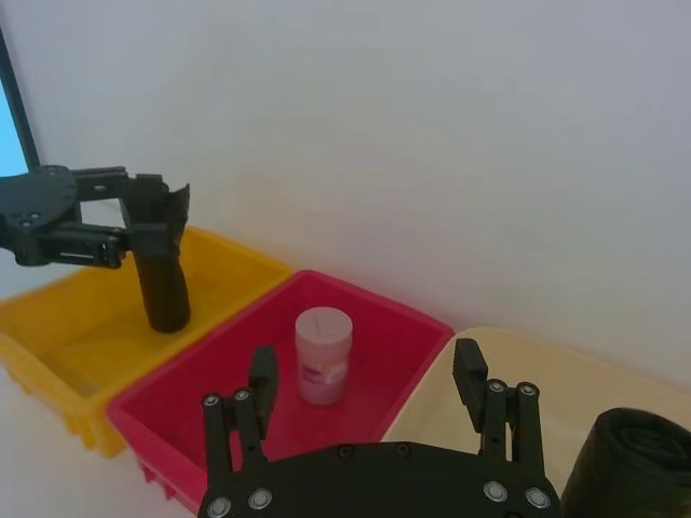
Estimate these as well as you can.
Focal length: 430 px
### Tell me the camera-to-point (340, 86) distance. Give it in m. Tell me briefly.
About 0.370 metres.

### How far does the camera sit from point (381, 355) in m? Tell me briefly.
It's 0.420 metres away.

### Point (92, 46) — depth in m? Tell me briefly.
0.549 metres from the camera.

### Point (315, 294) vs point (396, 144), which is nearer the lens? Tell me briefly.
I'd say point (396, 144).

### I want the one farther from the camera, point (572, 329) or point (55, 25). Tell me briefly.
Point (55, 25), it's more distant.

